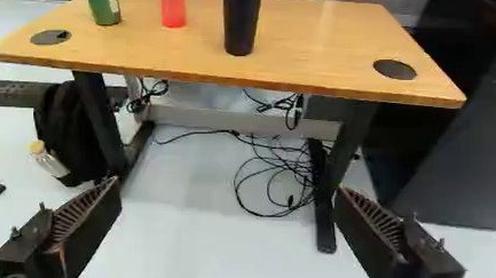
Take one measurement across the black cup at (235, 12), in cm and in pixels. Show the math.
Physical size ≈ 7.3 cm
Edges: (223, 12), (258, 12)
Apparent size = 258 - 223 = 35 px
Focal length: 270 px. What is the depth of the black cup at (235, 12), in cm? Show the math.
Distance from the camera = focal length * physical size / apparent size = 270 * 7.3 / 35 = 56.3 cm
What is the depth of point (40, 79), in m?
1.843
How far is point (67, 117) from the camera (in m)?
1.043
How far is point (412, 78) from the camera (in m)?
0.606
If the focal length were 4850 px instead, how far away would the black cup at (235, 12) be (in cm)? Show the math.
Distance from the camera = focal length * physical size / apparent size = 4850 * 7.3 / 35 = 1011.6 cm
